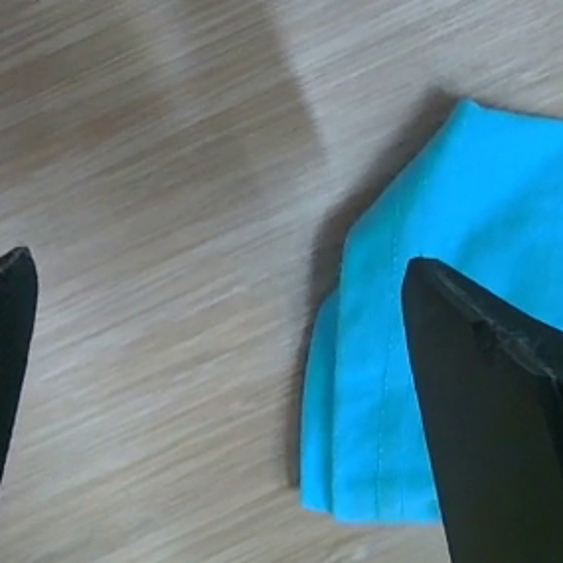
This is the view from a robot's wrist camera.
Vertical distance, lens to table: 0.17 meters
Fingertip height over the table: 0.04 meters
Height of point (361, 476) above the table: 0.02 meters
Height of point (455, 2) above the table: 0.00 meters
